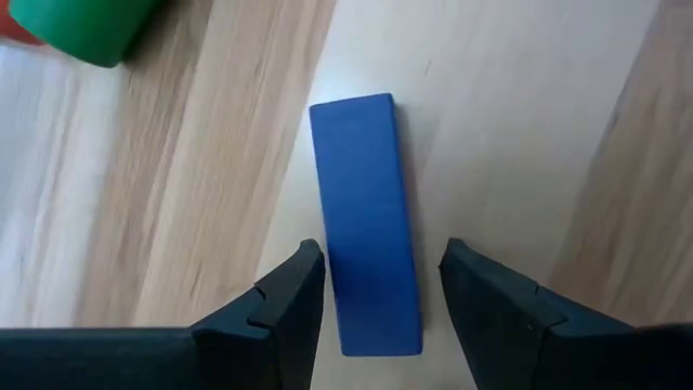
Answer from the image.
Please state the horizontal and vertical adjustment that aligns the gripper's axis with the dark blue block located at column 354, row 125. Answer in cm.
It's 0.9 cm left and 4.1 cm up in the gripper's frame.
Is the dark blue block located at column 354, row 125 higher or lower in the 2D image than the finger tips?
The dark blue block located at column 354, row 125 is higher in the 2D image.
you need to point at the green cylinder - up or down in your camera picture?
Shift up.
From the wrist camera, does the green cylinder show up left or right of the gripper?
Left!
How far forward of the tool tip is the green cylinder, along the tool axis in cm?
Around 2.3 cm forward.
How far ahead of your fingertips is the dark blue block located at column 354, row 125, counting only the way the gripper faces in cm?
The dark blue block is 0.5 cm ahead.
